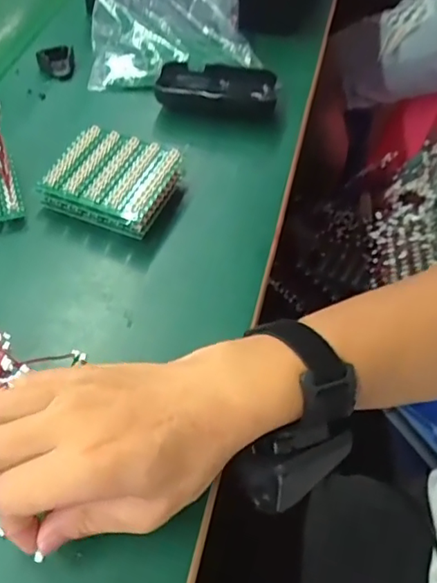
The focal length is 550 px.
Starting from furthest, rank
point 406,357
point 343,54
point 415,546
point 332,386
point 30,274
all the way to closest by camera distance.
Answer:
point 343,54 > point 415,546 > point 30,274 > point 406,357 > point 332,386

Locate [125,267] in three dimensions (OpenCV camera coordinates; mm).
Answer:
(-68, -17, 395)

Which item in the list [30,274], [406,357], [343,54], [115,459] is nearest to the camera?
[115,459]

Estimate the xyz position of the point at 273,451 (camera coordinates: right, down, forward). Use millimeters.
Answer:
(29, 86, 295)

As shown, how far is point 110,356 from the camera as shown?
35.5 centimetres

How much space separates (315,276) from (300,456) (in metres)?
0.57

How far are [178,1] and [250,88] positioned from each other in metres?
0.13

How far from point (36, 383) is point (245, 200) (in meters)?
0.28

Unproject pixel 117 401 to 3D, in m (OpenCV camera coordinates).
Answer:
(-0.045, 0.050, 0.242)

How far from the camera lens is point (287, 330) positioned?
0.992 ft

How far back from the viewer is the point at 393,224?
79.4cm

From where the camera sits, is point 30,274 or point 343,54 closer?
point 30,274

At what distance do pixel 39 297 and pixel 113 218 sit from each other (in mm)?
80

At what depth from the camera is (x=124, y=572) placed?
27.1 centimetres

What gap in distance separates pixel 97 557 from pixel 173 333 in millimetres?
159

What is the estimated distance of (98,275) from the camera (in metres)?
0.39

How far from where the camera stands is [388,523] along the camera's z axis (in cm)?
46.8

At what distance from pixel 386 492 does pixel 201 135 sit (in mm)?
356

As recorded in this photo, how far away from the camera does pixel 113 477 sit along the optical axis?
226mm

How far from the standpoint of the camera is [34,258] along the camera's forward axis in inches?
16.06

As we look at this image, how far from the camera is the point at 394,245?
2.599ft

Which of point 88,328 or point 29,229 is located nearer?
point 88,328
